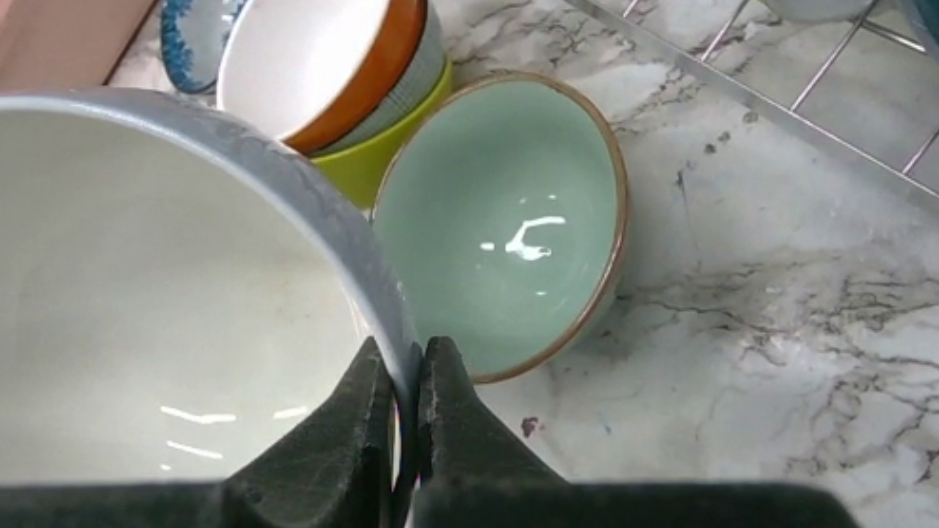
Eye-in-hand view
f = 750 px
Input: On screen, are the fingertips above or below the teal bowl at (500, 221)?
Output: below
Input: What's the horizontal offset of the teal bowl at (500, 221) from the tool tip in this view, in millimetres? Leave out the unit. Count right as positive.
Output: 30
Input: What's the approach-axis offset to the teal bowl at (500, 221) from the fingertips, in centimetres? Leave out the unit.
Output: 14.9
